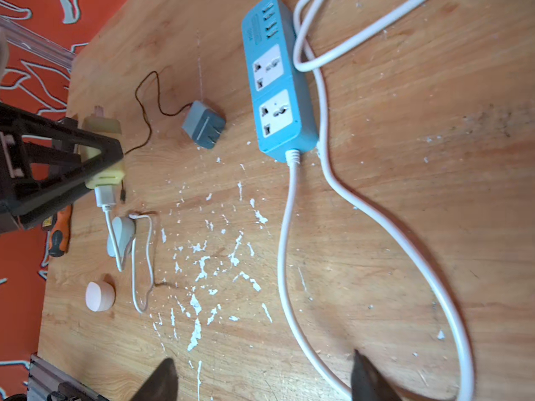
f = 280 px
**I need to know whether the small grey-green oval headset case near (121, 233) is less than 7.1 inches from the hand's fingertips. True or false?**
False

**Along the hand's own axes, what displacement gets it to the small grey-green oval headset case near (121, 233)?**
Left 8.9 inches, then down 5.4 inches, then forward 12.3 inches

